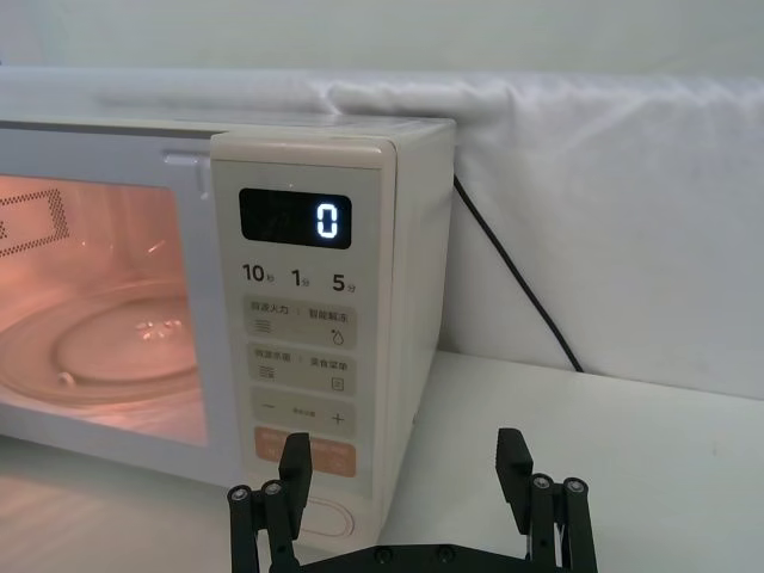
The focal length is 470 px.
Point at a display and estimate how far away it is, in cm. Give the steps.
Location: (312, 220)
Opposite edges: (293, 243), (297, 192)
Size in the image = √((297 − 293)² + (243 − 192)²) = 51 px
Real size ≈ 2.3 cm
Distance from the camera = focal length × real size ÷ size in the image = 470 × 2.3 ÷ 51 = 21.2 cm
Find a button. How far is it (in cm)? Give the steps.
Location: (275, 406)
Opposite edges: (252, 403), (354, 421)
Size in the image = √((354 − 252)² + (421 − 403)²) = 104 px
Real size ≈ 5.7 cm
Distance from the camera = focal length × real size ÷ size in the image = 470 × 5.7 ÷ 104 = 25.8 cm
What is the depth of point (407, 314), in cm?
27.8
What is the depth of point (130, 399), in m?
0.35
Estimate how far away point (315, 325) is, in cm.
22.4
